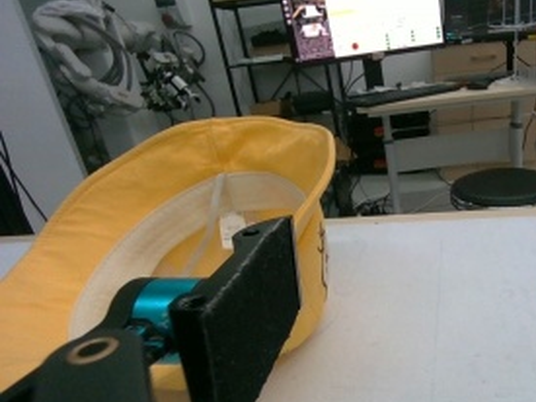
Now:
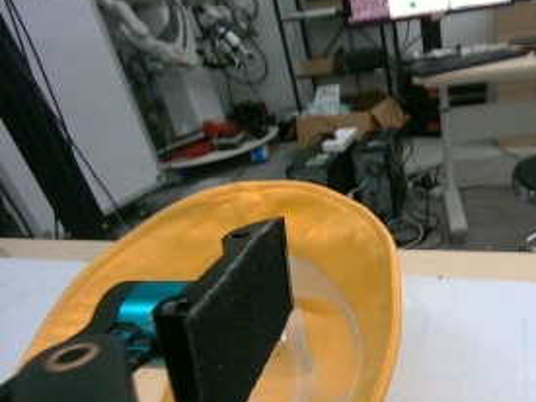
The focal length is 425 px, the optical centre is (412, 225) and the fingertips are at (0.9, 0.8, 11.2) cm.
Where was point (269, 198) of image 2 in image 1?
[238, 129]
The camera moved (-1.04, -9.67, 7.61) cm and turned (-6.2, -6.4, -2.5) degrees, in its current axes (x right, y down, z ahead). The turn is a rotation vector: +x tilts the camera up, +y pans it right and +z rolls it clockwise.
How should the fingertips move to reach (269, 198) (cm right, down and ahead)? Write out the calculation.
In image 1: (238, 129)
Lens distortion: small
Corrected for the turn = (238, 129) rotated by (6.2, 6.4, 2.5) degrees = (292, 77)
Parallax in y = 77 - 198 = -121 px
Pixels from centre = 77 - 225 = -148 px
Depth = (focal length * move down - pixels from centre * move ahead) / parallax = (425 * (-9.67) - (-148) * 7.61) / (-121) = (-4109.75 - (-1126.28)) / (-121) = -2983.47 / (-121) = 24.7 cm
Right of the camera = (x - centre x) * depth / focal length = (269 - 412) * 24.7 / 425 = -8.3 cm
Down from the camera = (y - centre y) * depth / focal length = (198 - 225) * 24.7 / 425 = -1.6 cm
Offset = (right, down, depth) - fingertips = (-8.3, -1.6, 24.7) - (0.9, 0.8, 11.2) = (-9.2, -2.4, 13.5) cm
Between the fingers? no
